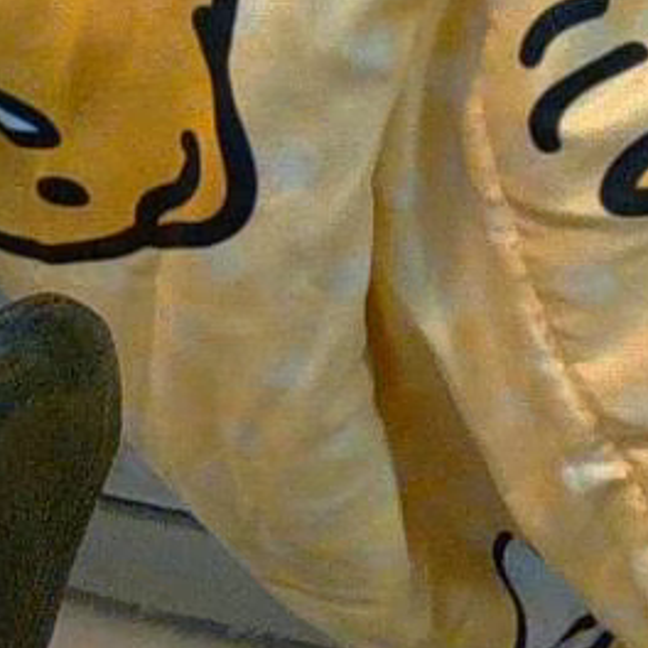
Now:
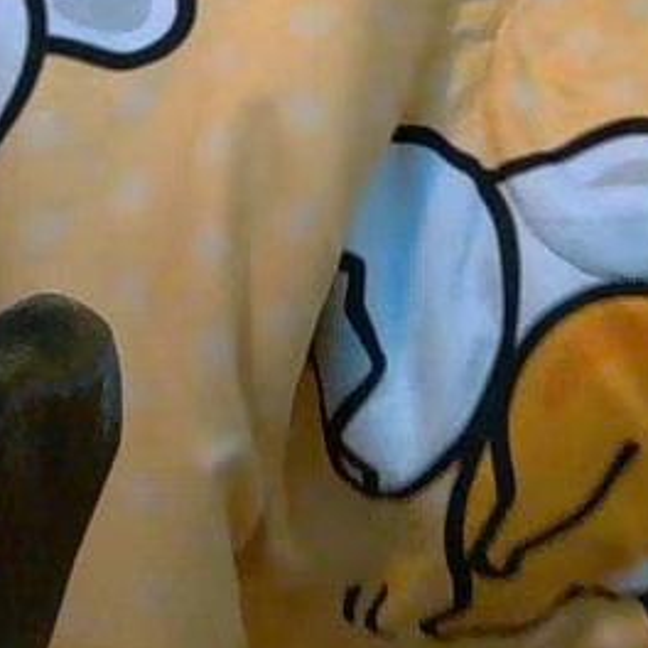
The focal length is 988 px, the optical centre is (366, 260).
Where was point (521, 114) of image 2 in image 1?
out of view
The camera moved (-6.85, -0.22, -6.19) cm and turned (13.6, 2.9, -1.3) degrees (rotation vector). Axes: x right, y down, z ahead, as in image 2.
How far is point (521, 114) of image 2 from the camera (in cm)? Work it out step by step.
In image 1: out of view, so can't triangulate
Estimated depth ~ 30.5 cm
